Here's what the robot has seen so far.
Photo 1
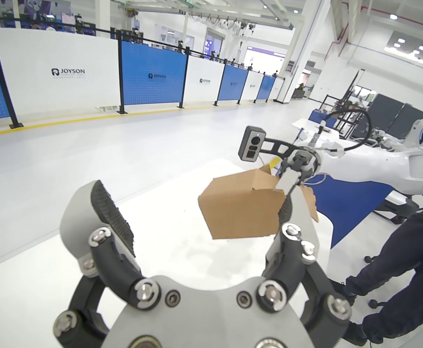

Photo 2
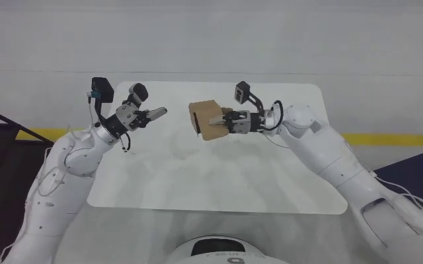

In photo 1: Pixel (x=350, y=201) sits 1.09 m from the camera.
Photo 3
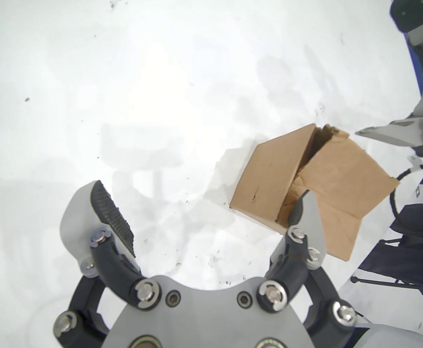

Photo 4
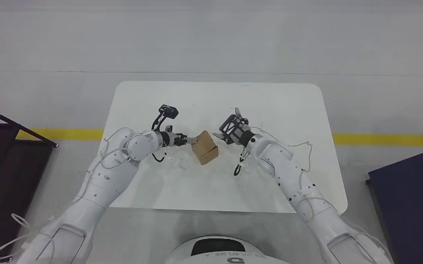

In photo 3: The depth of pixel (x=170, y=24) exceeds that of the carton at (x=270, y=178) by 0.03 m.
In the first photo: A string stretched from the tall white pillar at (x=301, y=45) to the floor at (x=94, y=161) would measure 7.05 m.
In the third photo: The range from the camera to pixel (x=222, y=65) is 0.18 m.
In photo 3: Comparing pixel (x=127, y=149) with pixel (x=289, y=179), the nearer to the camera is pixel (x=289, y=179).
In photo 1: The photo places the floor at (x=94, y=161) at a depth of 1.64 m.
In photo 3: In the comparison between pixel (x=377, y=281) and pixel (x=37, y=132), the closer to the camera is pixel (x=37, y=132).
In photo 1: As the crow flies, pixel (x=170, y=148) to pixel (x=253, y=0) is 6.90 m.
